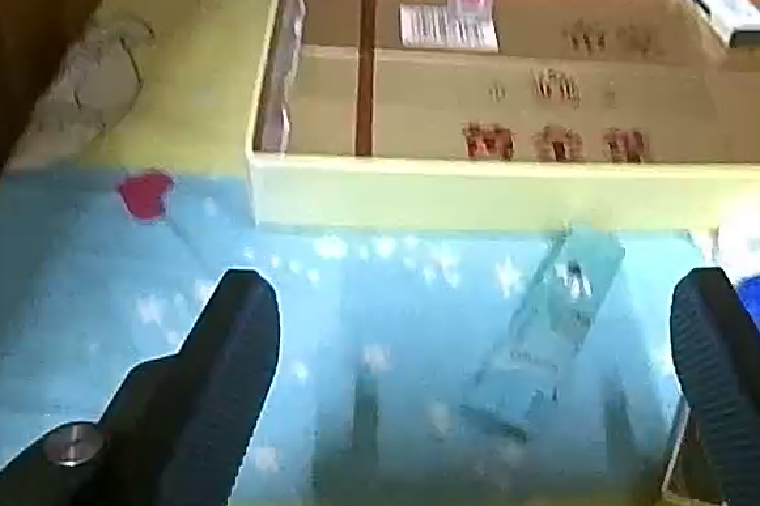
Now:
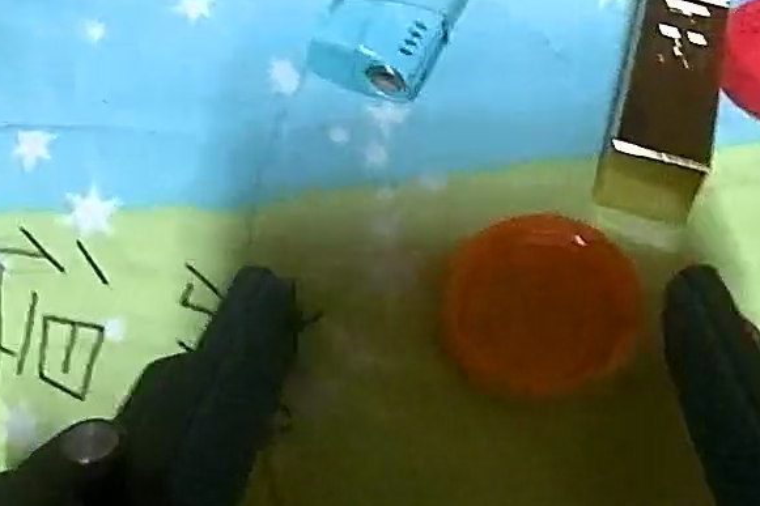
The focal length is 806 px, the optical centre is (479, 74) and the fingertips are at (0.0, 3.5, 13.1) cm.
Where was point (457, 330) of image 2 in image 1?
out of view
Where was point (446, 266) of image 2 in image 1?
out of view
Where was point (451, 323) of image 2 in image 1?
out of view
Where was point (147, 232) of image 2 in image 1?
out of view
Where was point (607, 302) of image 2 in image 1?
out of view
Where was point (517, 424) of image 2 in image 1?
out of view
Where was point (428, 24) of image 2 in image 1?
[545, 392]
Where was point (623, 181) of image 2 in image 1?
out of view
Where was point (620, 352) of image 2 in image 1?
out of view
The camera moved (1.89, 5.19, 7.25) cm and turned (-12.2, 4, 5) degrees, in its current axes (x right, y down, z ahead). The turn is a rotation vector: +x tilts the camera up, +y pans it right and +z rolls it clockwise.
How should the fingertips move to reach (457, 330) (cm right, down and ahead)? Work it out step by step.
In image 1: out of view, so can't triangulate
Depth by eye ≈ 11.7 cm
Right of the camera = (x − centre x) × depth ÷ focal length = (457 − 479) × 11.7 ÷ 806 = -0.3 cm
Down from the camera = (y − centre y) × depth ÷ focal length = (330 − 74) × 11.7 ÷ 806 = 3.7 cm
Offset = (right, down, depth) − fingertips = (-0.3, 3.7, 11.7) − (0.0, 3.5, 13.1) = (-0.3, 0.2, -1.4) cm
Between the fingers? yes
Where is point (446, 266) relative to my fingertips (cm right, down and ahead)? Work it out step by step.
In image 1: out of view, so can't triangulate
Depth by eye ≈ 13.2 cm
Right of the camera = (x − centre x) × depth ÷ focal length = (446 − 479) × 13.2 ÷ 806 = -0.5 cm
Down from the camera = (y − centre y) × depth ÷ focal length = (266 − 74) × 13.2 ÷ 806 = 3.1 cm
Offset = (right, down, depth) − fingertips = (-0.5, 3.1, 13.2) − (0.0, 3.5, 13.1) = (-0.5, -0.4, 0.1) cm
Between the fingers? yes
